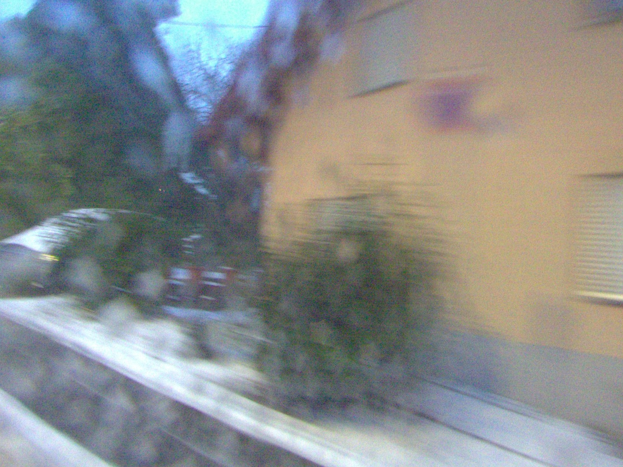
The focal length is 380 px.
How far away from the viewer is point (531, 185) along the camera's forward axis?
175 inches

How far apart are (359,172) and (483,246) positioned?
2113 millimetres

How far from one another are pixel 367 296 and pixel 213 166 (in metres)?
12.0

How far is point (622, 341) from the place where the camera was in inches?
149

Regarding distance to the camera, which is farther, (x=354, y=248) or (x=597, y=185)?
(x=597, y=185)

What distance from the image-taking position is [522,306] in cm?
435

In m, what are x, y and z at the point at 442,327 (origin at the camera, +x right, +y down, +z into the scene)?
(1.63, 1.14, 4.88)

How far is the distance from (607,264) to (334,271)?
289 cm

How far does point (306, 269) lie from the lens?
10.1 ft

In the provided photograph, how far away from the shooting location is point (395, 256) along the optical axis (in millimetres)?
2987

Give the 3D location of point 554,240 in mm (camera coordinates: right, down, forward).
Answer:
(2599, 72, 4246)

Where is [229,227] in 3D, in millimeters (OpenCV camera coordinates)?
(-3272, -230, 15041)

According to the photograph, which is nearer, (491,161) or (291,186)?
(491,161)

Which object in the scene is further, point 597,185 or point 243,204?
point 243,204

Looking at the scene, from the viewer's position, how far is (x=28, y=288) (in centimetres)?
604

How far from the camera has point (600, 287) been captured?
3983mm

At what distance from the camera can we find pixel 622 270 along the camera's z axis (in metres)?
3.89

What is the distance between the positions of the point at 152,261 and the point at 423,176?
4.22 metres

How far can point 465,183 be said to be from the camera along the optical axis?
490 centimetres

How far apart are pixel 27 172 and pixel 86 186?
62.3 inches

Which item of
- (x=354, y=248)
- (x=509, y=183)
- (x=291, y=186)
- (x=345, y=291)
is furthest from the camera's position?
(x=291, y=186)

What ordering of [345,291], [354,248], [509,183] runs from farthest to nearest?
[509,183] > [354,248] > [345,291]

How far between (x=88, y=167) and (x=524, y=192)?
10418 mm
